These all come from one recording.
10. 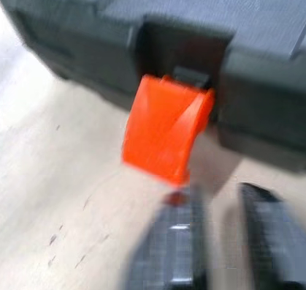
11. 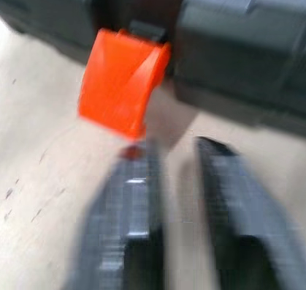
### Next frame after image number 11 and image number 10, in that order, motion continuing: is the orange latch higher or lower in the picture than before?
Lower.

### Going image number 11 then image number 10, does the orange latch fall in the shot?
Yes.

